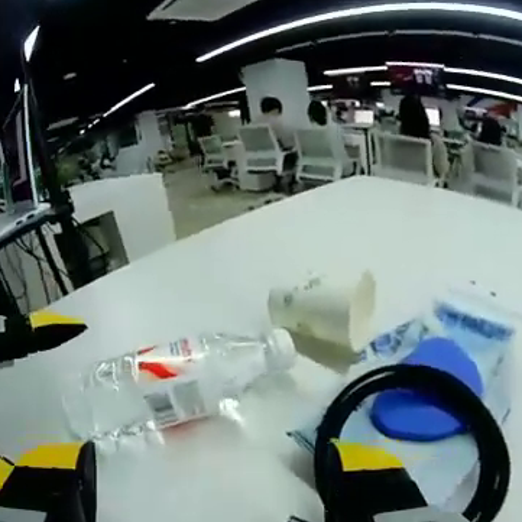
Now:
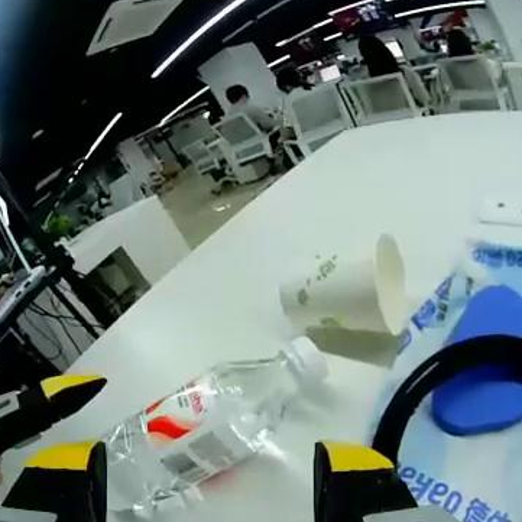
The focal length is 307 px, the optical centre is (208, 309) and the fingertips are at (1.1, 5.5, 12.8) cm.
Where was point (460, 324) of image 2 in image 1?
[408, 358]
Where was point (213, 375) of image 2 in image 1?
[201, 338]
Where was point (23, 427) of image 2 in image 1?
[0, 352]
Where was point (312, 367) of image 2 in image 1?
[285, 356]
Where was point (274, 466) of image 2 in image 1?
[232, 428]
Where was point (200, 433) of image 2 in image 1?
[185, 379]
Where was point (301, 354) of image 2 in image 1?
[279, 344]
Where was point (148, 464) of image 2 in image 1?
[130, 398]
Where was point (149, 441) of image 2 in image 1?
[137, 378]
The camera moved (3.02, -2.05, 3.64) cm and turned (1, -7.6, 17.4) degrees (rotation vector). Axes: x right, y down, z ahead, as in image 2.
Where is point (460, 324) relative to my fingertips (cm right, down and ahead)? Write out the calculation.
Match in image 1: (408, 358)
Lens distortion: too large to triangulate
Depth by eye ≈ 14.7 cm
Right of the camera ≈ 16.0 cm
Down from the camera ≈ 1.0 cm
Offset = (right, down, depth) - fingertips = (16.0, 1.0, 14.7) - (1.1, 5.5, 12.8) = (14.9, -4.5, 1.9) cm
Between the fingers? no
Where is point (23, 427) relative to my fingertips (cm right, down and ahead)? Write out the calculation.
Match in image 1: (0, 352)
Lens distortion: too large to triangulate
Depth by eye ≈ 18.5 cm
Right of the camera ≈ -13.7 cm
Down from the camera ≈ 8.8 cm
Offset = (right, down, depth) - fingertips = (-13.7, 8.8, 18.5) - (1.1, 5.5, 12.8) = (-14.8, 3.3, 5.7) cm
Between the fingers? no
